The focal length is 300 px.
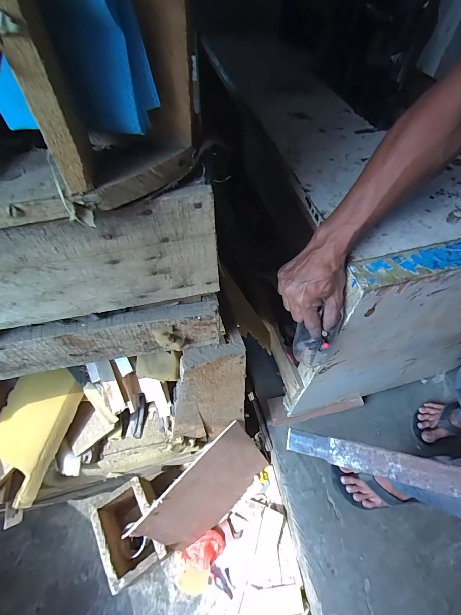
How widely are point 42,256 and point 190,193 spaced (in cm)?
15.5

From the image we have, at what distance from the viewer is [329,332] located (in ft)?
1.446

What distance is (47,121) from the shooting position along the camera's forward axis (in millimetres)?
181

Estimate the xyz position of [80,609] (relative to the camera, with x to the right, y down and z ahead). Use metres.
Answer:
(-0.393, 0.788, 0.856)

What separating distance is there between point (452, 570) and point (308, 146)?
3.492 ft

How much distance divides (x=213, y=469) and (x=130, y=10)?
0.859m

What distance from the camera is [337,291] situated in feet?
1.332

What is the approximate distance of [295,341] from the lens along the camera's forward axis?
529 mm

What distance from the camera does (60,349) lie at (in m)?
0.417

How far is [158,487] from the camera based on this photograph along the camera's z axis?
39.19 inches

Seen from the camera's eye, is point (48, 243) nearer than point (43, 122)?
No

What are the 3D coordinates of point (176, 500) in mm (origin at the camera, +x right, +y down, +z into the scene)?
(-128, 454, 751)

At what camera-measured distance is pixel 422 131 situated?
320mm

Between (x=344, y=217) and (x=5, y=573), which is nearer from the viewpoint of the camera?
(x=344, y=217)

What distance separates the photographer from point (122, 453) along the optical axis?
74.9 centimetres

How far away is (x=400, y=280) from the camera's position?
39.2 centimetres

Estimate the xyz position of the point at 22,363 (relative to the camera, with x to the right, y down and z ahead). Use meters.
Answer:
(-0.288, 0.074, 0.427)

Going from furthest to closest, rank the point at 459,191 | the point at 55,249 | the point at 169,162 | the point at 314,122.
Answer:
the point at 314,122 → the point at 459,191 → the point at 55,249 → the point at 169,162

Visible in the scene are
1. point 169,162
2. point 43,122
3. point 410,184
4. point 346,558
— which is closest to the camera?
point 43,122

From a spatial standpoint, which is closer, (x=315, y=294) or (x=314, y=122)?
(x=315, y=294)

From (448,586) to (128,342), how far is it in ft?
3.175

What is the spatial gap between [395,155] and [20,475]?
2.943ft

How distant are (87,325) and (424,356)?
77.0cm
